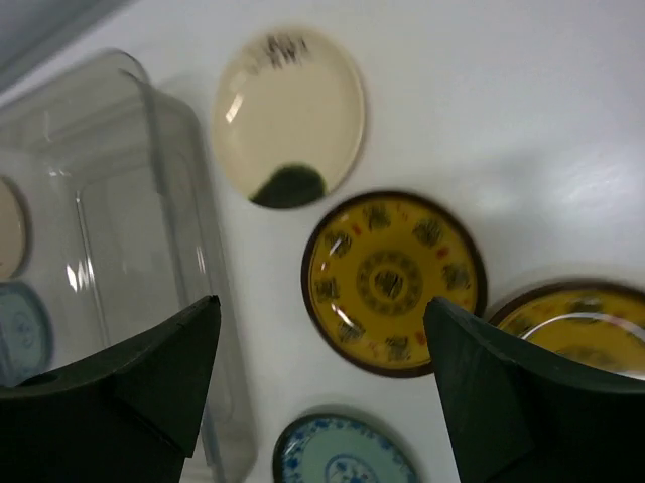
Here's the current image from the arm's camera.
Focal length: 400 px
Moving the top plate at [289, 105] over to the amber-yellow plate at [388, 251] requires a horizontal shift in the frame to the right.
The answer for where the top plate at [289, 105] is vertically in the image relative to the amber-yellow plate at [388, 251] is up.
